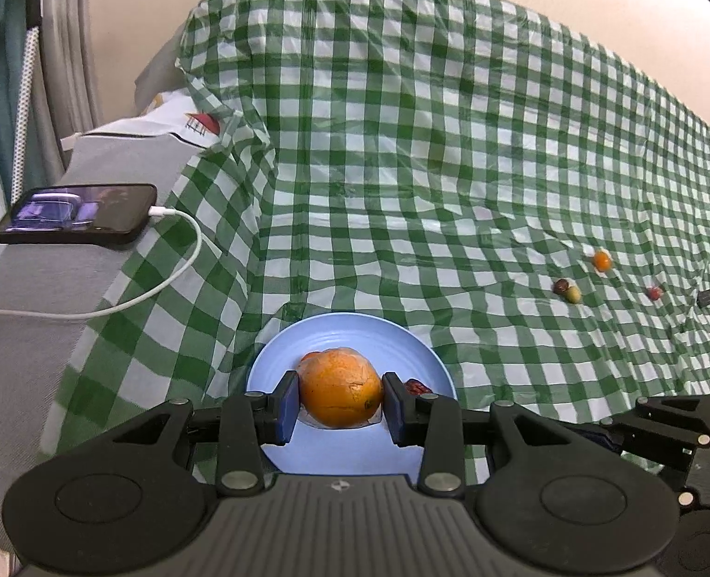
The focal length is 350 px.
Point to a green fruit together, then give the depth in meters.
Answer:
(573, 294), 0.481 meters

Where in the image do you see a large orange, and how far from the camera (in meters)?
[341,387], 0.132 meters

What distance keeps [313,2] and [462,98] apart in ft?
1.085

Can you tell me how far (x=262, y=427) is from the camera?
3.72 inches

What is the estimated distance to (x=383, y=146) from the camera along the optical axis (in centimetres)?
58.8

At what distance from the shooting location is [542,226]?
2.029 feet

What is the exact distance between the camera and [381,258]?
49.2 centimetres

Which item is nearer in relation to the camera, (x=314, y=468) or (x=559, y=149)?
(x=314, y=468)

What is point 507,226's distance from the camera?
0.595m

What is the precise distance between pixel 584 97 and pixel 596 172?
17.7 centimetres

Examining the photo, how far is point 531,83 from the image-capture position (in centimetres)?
55.0

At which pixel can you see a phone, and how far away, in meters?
(77, 213), 0.217 meters

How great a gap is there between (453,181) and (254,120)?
1.244ft

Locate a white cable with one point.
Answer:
(197,247)

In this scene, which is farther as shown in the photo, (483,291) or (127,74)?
(127,74)

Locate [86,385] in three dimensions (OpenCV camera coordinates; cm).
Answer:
(-16.4, 5.9, 15.9)

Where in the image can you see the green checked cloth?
[446,172]

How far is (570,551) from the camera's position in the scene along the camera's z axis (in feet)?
0.113

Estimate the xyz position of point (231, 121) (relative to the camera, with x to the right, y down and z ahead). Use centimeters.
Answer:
(-14.5, -20.0, 35.9)

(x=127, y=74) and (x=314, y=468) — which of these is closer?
(x=314, y=468)

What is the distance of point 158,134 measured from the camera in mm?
351

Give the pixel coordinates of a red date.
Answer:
[417, 386]

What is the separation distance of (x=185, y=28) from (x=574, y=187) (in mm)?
857
